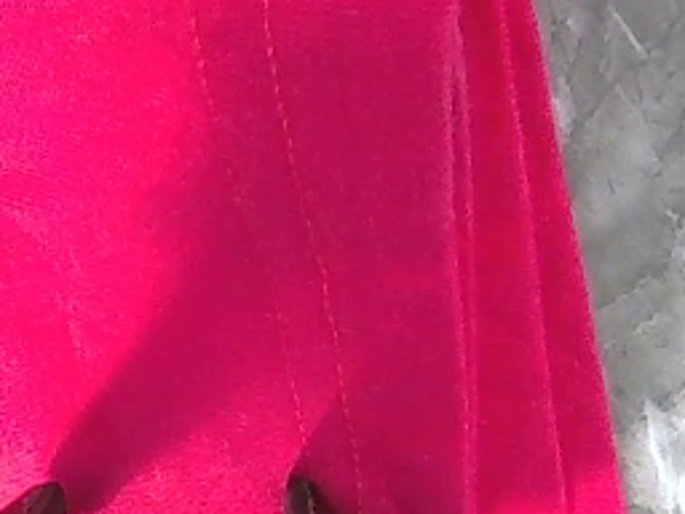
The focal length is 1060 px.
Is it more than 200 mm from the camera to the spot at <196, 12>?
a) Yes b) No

b

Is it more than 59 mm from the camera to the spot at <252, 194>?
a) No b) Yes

b

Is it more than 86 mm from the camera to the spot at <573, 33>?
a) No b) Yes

b

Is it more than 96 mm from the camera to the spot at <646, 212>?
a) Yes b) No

a

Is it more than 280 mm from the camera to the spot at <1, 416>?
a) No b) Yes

a

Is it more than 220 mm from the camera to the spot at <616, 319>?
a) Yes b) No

b

